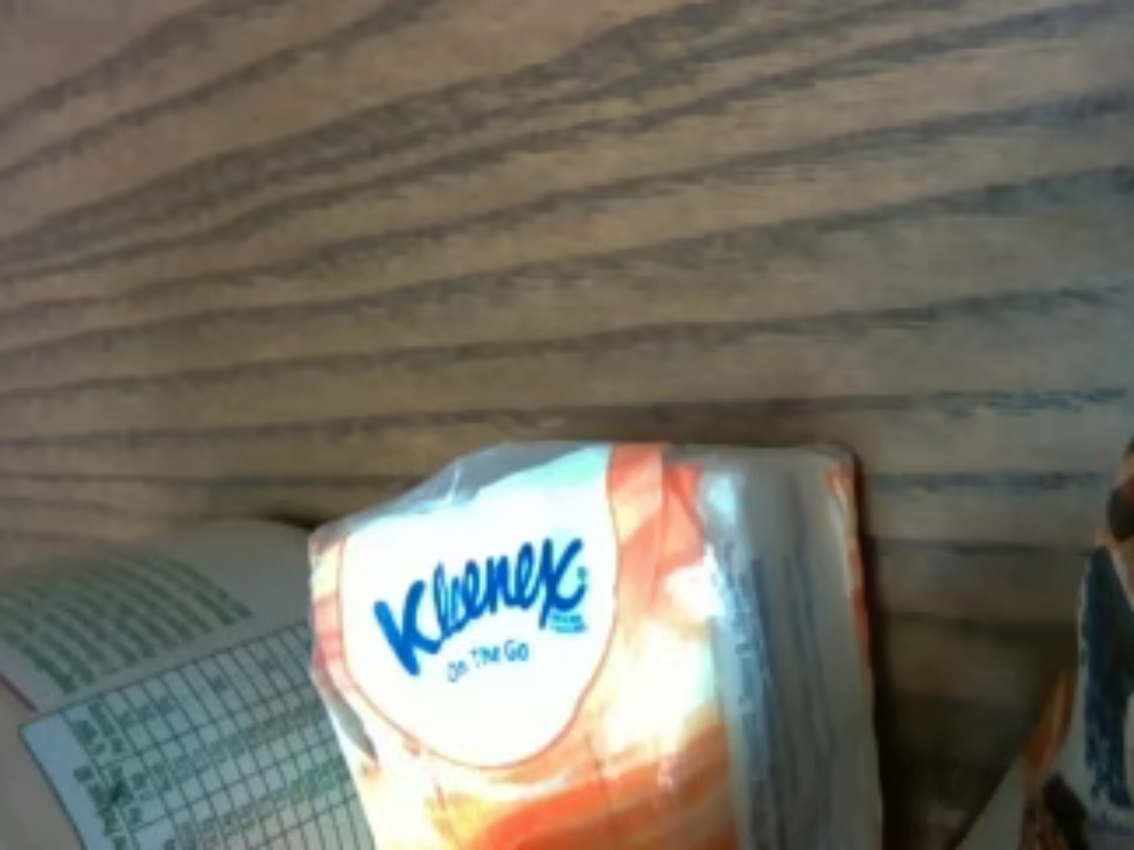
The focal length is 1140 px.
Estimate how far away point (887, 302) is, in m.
0.10
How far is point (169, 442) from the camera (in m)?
0.17
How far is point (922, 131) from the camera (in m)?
0.10
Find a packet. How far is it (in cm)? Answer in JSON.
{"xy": [589, 624], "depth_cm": 9.5}
